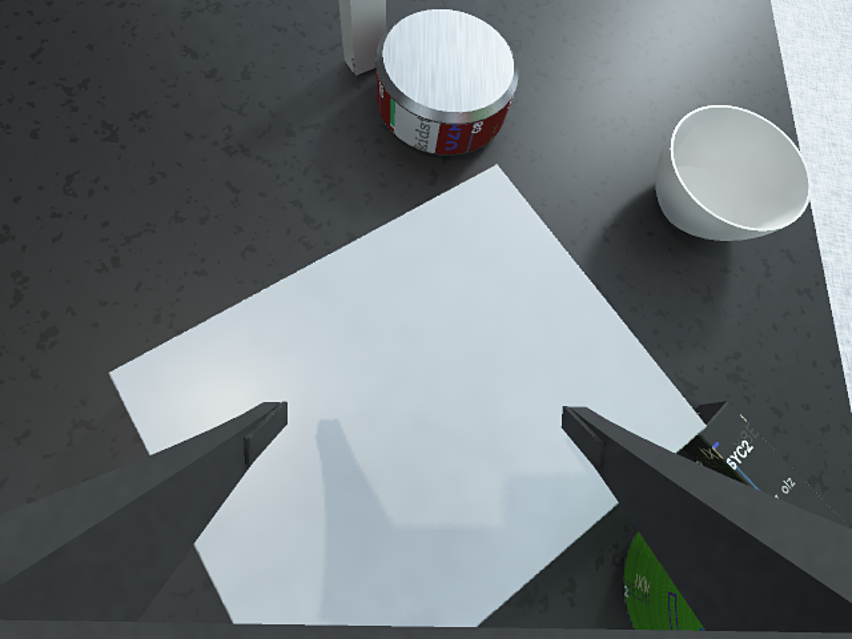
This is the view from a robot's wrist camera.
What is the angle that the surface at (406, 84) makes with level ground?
1°
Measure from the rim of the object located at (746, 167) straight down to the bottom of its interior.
35 mm
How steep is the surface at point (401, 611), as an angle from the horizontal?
0°
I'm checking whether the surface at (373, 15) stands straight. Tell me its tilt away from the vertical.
0°
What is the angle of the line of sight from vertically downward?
18°
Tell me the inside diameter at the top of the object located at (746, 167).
80 mm
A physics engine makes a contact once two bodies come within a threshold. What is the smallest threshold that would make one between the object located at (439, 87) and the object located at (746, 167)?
92 mm
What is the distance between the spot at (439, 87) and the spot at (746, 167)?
200 mm
